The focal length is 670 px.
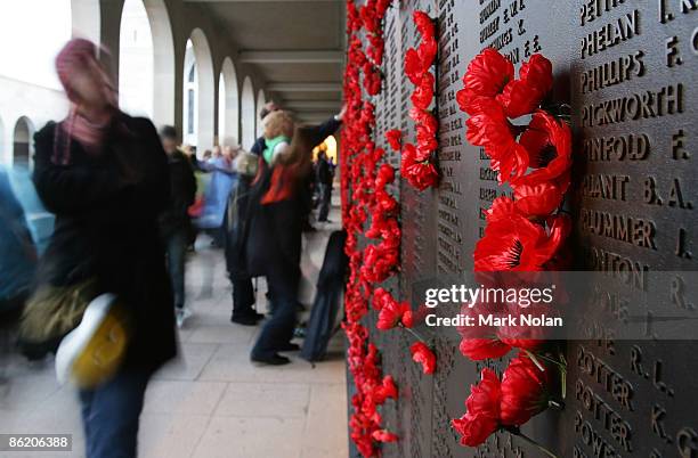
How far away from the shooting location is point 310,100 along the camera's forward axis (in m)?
30.6

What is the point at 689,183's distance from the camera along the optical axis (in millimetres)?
609

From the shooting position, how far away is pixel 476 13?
53.6 inches

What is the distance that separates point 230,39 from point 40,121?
49.4 ft

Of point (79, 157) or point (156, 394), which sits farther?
point (156, 394)

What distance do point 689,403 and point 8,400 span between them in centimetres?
377

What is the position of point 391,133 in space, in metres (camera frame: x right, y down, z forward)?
(0.15, -0.33, 2.31)

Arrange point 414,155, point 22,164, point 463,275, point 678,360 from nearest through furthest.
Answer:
point 678,360 → point 463,275 → point 414,155 → point 22,164

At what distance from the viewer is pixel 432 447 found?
5.90 feet

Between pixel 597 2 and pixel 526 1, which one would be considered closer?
pixel 597 2

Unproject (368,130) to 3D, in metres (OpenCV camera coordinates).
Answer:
(0.11, -0.55, 3.75)

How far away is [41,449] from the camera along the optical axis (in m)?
2.97

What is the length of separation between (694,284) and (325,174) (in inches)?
709

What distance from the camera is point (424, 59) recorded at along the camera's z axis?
169 cm

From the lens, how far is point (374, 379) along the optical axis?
122 inches

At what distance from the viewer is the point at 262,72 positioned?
73.8ft

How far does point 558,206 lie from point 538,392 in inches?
9.6

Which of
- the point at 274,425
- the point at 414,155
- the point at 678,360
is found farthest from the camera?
the point at 274,425

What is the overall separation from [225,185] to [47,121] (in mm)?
4993

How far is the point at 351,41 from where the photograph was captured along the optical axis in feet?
16.2

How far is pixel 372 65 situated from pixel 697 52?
2938 mm

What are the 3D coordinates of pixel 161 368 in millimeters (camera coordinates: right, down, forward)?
(-669, 498, 2402)
